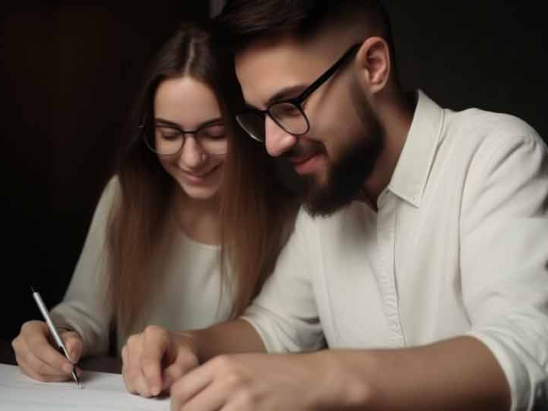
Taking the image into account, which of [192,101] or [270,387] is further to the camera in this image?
[192,101]

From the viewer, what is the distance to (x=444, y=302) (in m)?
0.67

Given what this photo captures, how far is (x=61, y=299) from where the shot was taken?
917 mm

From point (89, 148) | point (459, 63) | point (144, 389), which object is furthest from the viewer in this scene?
point (89, 148)

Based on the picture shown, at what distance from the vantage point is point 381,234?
0.72 metres

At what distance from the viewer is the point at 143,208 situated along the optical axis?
0.89 m

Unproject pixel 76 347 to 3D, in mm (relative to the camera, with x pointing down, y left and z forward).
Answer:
(145, 200, 693)

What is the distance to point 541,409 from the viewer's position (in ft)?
1.67

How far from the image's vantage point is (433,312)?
0.68m

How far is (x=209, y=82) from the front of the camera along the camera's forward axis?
79 centimetres

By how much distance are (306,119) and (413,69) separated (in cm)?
19

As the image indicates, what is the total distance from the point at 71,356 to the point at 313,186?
0.29 m

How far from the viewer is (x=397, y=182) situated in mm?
691

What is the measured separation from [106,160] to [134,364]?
38 cm

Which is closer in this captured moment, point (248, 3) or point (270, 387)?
point (270, 387)

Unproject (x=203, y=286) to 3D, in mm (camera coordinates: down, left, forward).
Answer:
(103, 90, 877)

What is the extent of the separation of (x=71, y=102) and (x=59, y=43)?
75 mm

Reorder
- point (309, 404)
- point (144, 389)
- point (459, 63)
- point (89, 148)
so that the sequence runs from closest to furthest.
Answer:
1. point (309, 404)
2. point (144, 389)
3. point (459, 63)
4. point (89, 148)

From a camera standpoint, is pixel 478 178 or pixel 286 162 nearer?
pixel 478 178

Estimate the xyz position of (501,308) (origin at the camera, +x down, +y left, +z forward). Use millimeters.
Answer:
(80, -176, 532)

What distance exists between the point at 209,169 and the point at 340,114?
0.74 ft

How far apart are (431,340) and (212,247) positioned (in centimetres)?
32

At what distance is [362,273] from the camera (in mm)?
740
